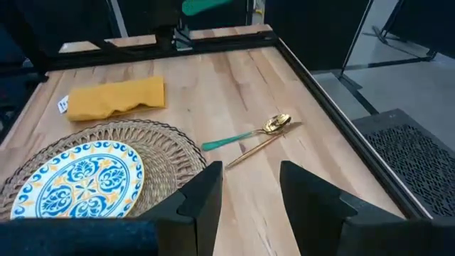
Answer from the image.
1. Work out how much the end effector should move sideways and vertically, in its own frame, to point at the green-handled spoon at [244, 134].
right: 22 mm; down: 128 mm
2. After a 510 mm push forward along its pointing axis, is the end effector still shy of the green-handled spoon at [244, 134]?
nope
